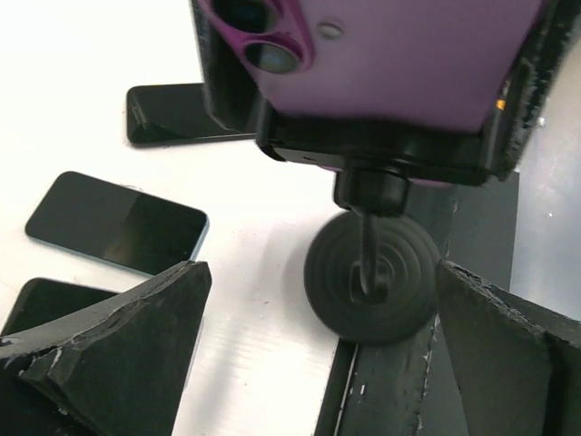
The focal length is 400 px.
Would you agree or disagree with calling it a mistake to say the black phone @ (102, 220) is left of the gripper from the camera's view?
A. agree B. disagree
B
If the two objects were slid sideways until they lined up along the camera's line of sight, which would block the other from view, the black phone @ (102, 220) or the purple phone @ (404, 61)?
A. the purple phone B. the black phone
A
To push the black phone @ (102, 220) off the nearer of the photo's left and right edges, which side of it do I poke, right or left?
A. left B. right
B
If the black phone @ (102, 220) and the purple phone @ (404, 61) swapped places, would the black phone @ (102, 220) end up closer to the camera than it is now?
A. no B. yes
B
